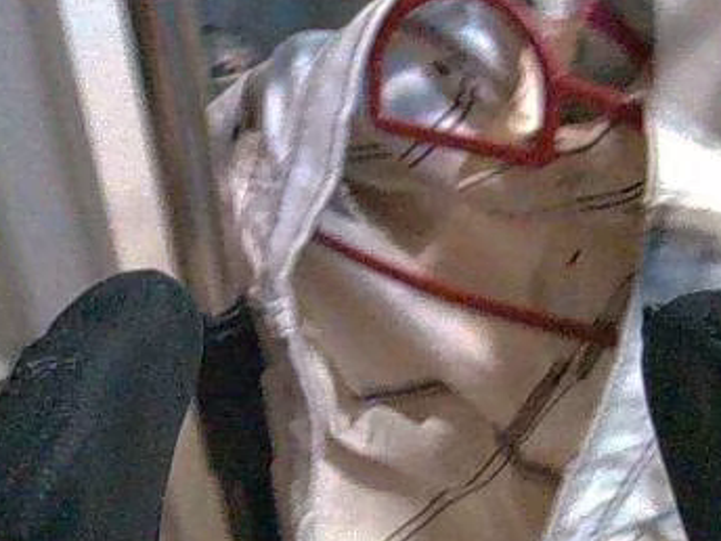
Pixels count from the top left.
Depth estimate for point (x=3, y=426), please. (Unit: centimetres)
About 6.8 cm.
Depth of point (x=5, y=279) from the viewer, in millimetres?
Estimated at 935 mm.
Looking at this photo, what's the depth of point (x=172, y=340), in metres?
The depth is 0.096 m.
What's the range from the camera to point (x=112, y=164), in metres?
About 0.797 m from the camera.
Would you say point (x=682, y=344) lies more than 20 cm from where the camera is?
no
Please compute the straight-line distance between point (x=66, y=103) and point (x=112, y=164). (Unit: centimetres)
~7.9 cm
